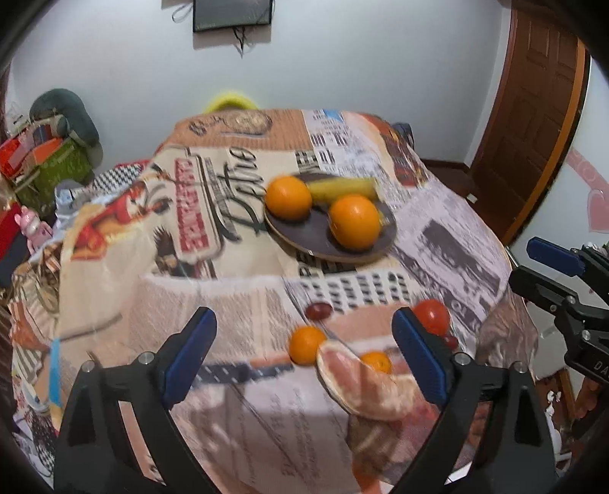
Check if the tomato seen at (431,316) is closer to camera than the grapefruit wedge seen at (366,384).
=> No
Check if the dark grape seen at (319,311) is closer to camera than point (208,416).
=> No
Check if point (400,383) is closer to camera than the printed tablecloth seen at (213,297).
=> Yes
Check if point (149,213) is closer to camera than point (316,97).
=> Yes
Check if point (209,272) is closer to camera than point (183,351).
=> No
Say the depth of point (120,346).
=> Approximately 18.1 cm
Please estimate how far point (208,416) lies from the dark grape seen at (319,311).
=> Approximately 14.9 cm
